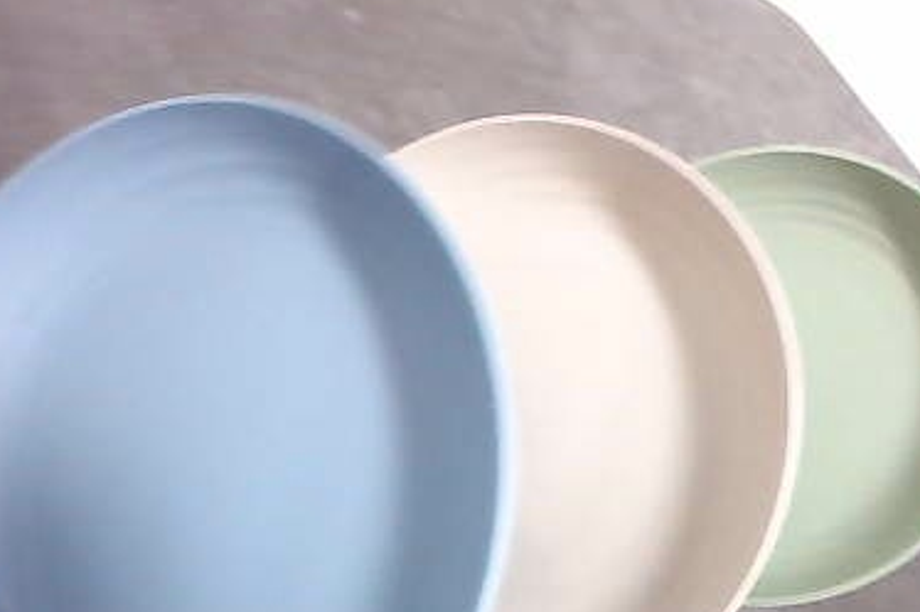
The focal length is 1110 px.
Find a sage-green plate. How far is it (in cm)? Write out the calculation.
Position in the image: (891, 286)
Endpoints: (845, 154), (890, 569)
Apparent size = √((890 − 845)² + (569 − 154)²) = 417 px
True size ≈ 18.0 cm
Distance = focal length × true size ÷ apparent size = 1110 × 18.0 ÷ 417 = 47.9 cm
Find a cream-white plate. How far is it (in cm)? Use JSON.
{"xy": [633, 301], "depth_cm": 37.1}
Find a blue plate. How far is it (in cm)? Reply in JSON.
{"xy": [195, 367], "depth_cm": 31.1}
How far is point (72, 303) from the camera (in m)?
0.324
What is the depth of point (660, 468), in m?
0.357
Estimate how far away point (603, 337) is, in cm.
37.4
